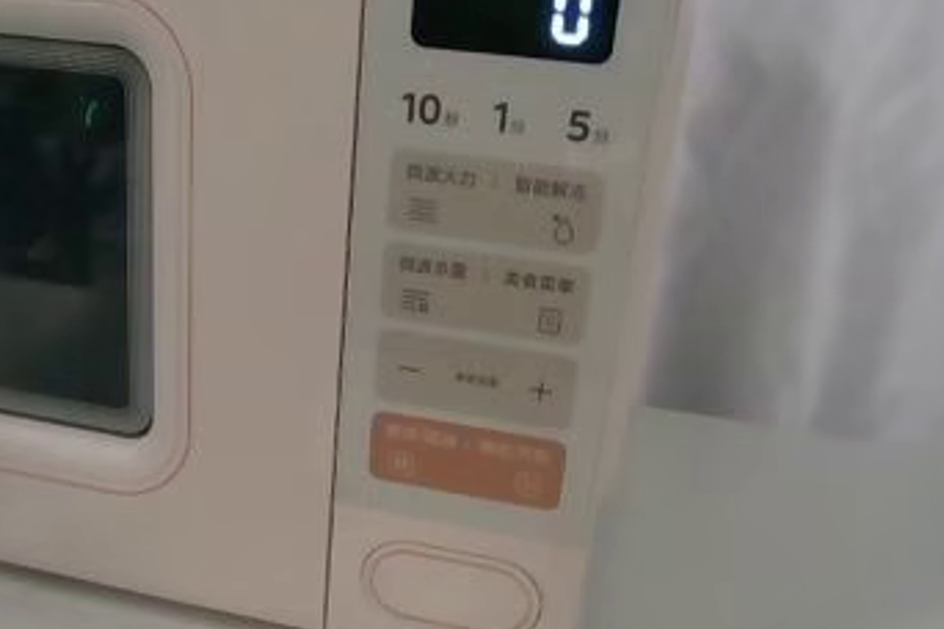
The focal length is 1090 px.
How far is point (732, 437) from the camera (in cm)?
56.9
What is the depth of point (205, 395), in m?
0.342
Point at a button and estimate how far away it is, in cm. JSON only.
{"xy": [426, 583], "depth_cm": 34.5}
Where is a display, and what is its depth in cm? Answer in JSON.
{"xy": [506, 4], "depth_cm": 27.7}
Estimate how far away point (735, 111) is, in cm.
61.1
